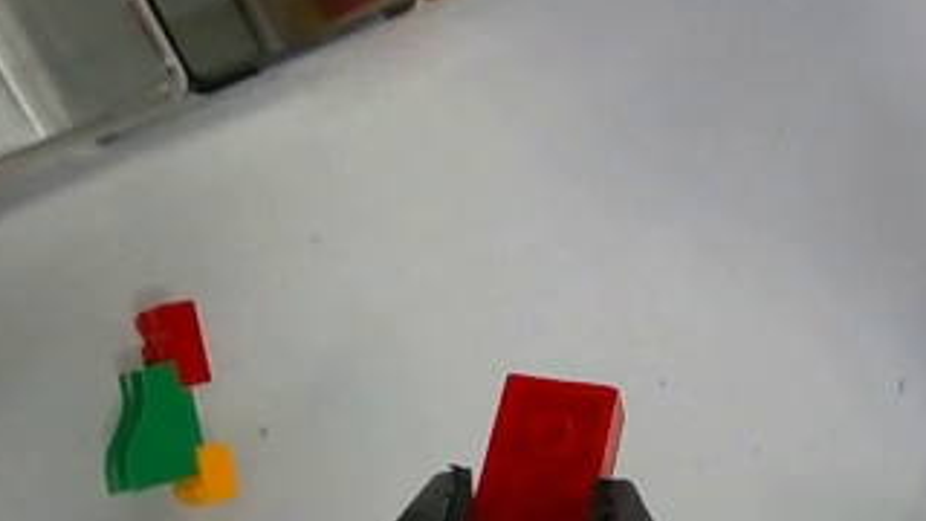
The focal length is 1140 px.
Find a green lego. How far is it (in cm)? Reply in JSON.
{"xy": [160, 429], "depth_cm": 30.1}
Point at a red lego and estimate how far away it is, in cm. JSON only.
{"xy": [554, 447], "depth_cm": 15.1}
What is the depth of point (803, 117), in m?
0.574
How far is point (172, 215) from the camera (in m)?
0.327
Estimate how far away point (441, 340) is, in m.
0.391
